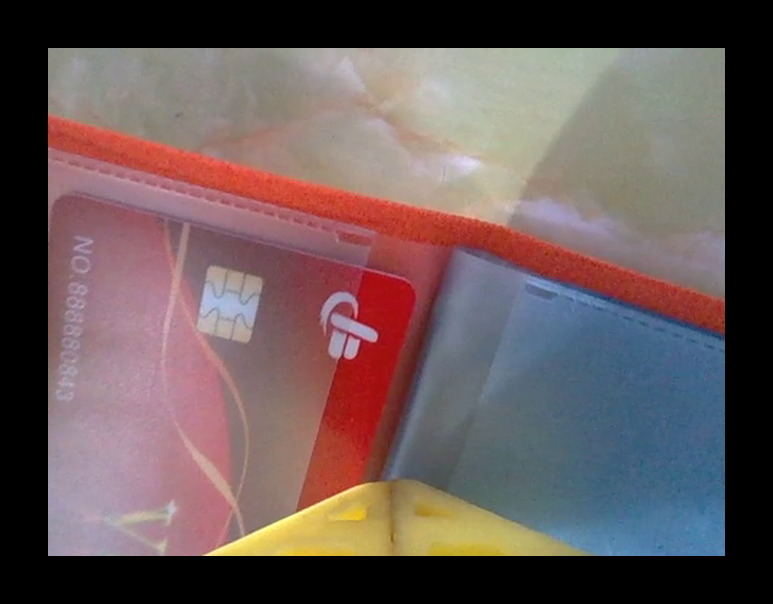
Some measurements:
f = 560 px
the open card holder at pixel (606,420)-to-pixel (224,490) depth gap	0.02 m
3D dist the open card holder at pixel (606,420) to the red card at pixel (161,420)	0.07 m
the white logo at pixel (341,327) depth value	0.09 m
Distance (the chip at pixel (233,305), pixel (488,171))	0.05 m
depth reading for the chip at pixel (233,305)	0.09 m
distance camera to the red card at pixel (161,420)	0.10 m
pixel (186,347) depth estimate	0.09 m
